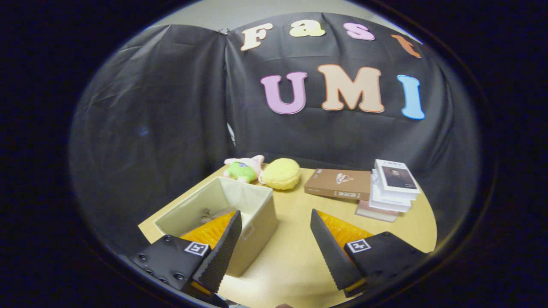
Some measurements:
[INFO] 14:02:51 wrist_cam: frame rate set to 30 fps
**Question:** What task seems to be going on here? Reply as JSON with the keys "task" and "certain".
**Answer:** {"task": "handling or sorting items on a table with a gripper, possibly using the open box", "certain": false}

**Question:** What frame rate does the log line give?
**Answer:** 30 fps

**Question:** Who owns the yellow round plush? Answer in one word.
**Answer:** Unknown

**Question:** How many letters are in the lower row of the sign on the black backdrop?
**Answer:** Three letters

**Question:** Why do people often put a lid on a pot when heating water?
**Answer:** A lid keeps heat in, so the water boils sooner.

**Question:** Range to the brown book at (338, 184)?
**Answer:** Approx. 0.504 metres.

